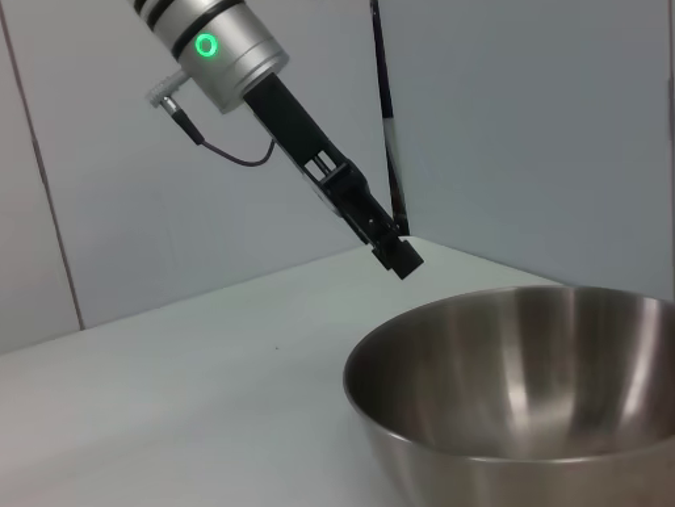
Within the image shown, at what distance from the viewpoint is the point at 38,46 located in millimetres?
780

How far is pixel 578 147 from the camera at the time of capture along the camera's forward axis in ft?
2.361

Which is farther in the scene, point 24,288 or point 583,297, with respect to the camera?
point 24,288

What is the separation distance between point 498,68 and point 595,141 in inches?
5.39

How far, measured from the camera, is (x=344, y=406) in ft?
2.034

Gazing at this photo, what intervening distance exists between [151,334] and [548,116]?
448 mm

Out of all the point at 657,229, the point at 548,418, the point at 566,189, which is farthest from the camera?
the point at 566,189

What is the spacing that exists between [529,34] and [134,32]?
0.395 meters

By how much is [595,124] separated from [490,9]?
0.534 ft

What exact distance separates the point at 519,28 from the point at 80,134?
1.464 ft

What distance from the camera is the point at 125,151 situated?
2.761ft

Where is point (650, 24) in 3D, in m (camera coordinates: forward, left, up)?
(0.615, -0.241, 0.176)

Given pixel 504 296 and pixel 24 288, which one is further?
pixel 24 288

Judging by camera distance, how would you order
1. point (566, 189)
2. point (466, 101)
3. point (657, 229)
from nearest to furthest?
1. point (657, 229)
2. point (566, 189)
3. point (466, 101)

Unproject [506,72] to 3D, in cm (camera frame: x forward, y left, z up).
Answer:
(77.5, -16.4, 17.6)

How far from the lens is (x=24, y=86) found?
2.564ft

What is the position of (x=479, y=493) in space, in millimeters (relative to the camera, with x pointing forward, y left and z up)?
(385, -68, -115)

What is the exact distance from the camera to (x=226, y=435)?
1.977ft

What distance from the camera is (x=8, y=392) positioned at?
732 mm

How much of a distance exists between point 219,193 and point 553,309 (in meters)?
0.462

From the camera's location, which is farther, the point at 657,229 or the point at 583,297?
the point at 657,229

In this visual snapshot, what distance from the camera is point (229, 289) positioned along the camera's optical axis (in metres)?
0.924

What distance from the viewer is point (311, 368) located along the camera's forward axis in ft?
2.267
